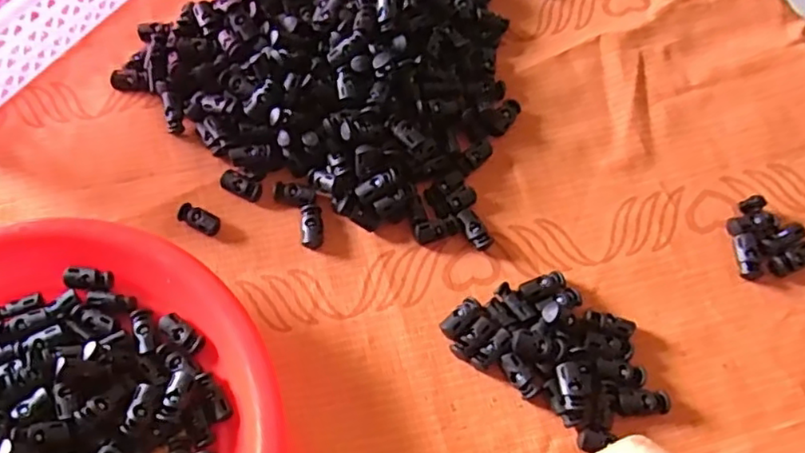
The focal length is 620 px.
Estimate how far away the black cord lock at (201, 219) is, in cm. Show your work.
Opposite edges: (178, 208), (220, 229)
Actual size ≈ 3.0 cm
Size in the image = √((220 - 178)² + (229 - 208)²) = 47 px
Depth = focal length · actual size / size in the image = 620 · 3.0 / 47 = 39.6 cm
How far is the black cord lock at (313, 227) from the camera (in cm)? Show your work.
Opposite edges: (311, 203), (313, 250)
Actual size ≈ 3.0 cm
Size in the image = √((313 - 311)² + (250 - 203)²) = 47 px
Depth = focal length · actual size / size in the image = 620 · 3.0 / 47 = 39.6 cm
